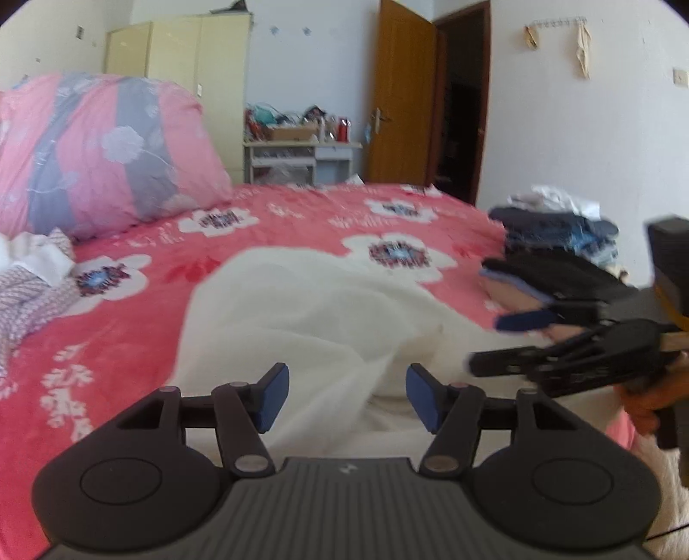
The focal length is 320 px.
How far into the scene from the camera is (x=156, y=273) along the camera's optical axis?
0.520m

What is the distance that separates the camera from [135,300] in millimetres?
429

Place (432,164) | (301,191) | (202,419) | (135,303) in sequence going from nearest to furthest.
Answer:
(202,419) < (135,303) < (301,191) < (432,164)

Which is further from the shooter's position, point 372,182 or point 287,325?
point 372,182

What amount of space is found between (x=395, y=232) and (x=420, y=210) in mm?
314

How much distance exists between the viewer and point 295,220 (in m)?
0.821

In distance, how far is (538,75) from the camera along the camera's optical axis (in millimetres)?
1348

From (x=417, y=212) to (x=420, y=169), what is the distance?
198.2 centimetres

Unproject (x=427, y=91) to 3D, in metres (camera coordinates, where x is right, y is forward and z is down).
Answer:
(0.721, 2.404, -1.818)

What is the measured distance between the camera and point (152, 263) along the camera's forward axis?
552 mm

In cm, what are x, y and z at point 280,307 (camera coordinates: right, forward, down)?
(-6.2, 29.6, 1.2)

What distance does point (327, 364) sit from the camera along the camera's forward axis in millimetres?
248

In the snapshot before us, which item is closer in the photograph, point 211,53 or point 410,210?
point 410,210

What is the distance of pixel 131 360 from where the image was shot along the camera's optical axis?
306 millimetres

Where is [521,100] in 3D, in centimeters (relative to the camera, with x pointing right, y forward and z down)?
(111.1, 154.5, -123.8)

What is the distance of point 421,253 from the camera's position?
2.190 feet

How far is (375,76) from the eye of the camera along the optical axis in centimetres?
203.5

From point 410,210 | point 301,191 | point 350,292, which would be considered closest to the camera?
point 350,292

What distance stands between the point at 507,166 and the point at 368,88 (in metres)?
1.364

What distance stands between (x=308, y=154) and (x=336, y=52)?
102.9 centimetres

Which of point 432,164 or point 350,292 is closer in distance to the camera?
point 350,292

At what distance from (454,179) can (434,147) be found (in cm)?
50.9

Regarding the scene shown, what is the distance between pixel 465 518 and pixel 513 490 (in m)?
0.012
